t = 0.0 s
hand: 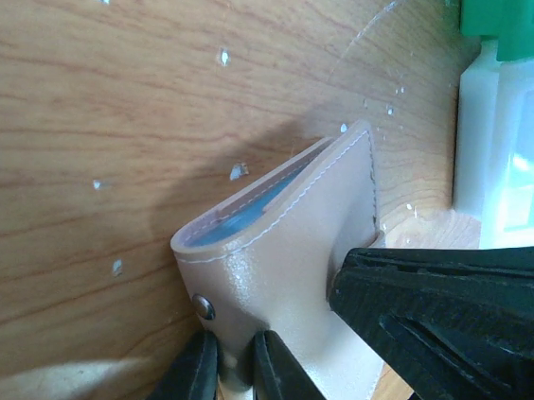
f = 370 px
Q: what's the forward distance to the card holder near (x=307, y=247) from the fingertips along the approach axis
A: 1.2 centimeters.
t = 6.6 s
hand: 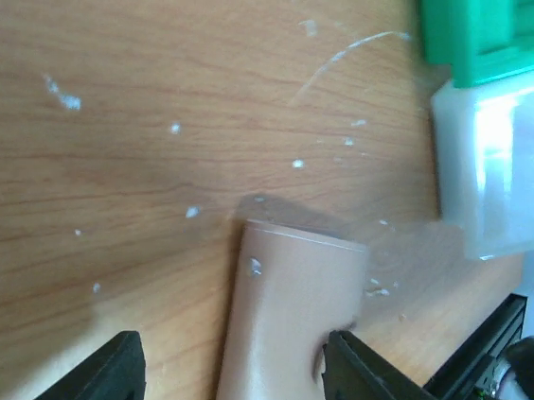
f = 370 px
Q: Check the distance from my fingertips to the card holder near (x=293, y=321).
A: 4.9 centimeters.
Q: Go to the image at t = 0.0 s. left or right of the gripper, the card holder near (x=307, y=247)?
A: Right.
